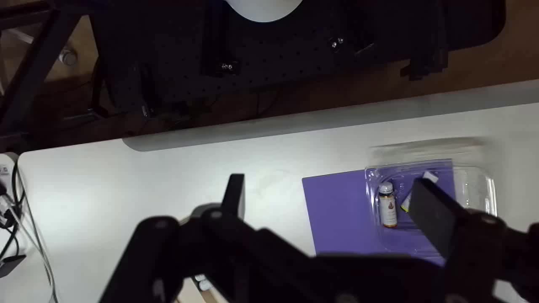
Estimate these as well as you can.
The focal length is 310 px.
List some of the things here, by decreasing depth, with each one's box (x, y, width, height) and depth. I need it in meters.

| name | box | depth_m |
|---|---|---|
| purple mat | [303, 168, 152, 95] | 0.597 |
| white bottle | [379, 182, 18, 46] | 0.561 |
| clear plastic container | [365, 138, 132, 121] | 0.532 |

